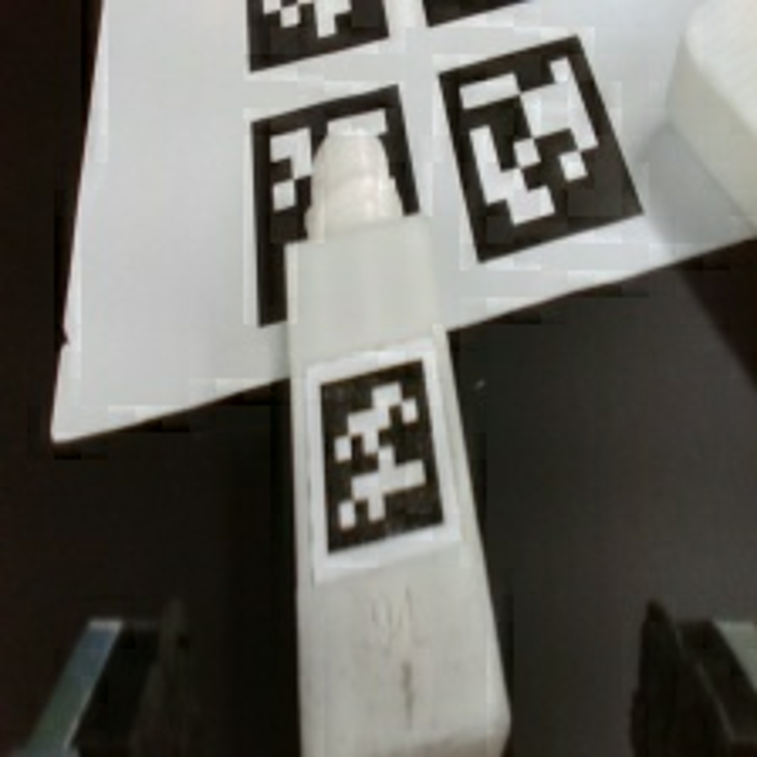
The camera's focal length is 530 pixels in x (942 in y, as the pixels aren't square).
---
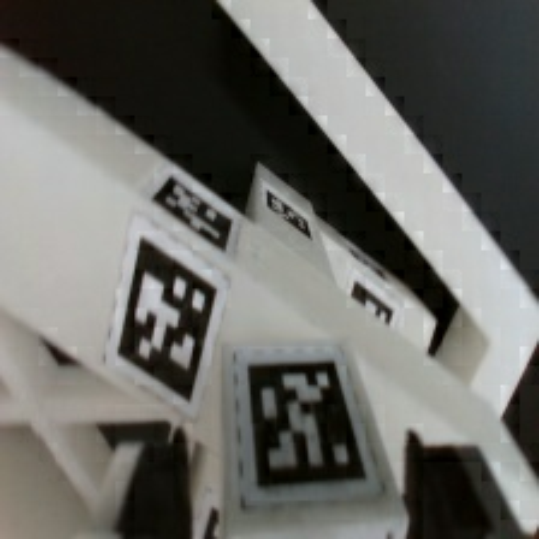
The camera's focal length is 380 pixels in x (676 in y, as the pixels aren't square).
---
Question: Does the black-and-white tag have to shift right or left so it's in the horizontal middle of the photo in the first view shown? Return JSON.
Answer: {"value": "left"}

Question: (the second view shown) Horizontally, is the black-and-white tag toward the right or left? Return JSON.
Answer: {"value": "left"}

